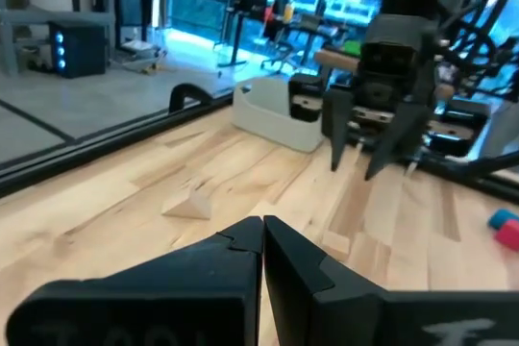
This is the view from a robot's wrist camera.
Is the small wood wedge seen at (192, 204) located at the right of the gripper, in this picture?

No.

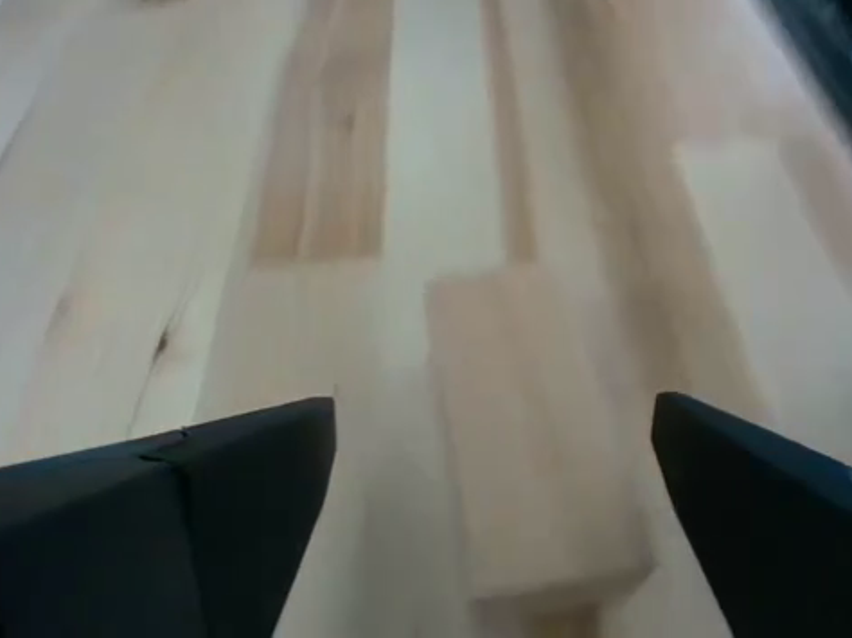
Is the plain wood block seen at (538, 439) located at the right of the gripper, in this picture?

Yes.

